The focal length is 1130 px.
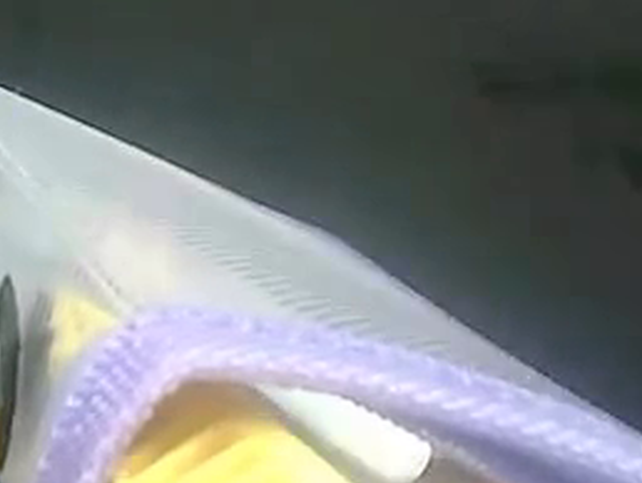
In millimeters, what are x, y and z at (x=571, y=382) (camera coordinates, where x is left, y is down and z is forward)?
(-80, 45, 396)

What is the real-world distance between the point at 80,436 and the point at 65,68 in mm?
295

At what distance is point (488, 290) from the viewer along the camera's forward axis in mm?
399

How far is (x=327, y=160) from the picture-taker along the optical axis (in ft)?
1.305

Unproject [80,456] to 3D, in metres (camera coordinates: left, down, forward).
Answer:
(0.022, 0.019, 0.102)

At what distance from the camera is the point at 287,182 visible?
15.37 inches

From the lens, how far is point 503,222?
41.0 centimetres

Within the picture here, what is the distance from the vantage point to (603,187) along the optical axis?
428mm

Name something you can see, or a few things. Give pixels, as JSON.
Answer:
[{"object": "pouch", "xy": [125, 215]}]

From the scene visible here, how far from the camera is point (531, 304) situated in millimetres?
402

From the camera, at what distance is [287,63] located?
0.407m

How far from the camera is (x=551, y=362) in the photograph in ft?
1.301

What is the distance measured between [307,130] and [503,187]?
0.073m
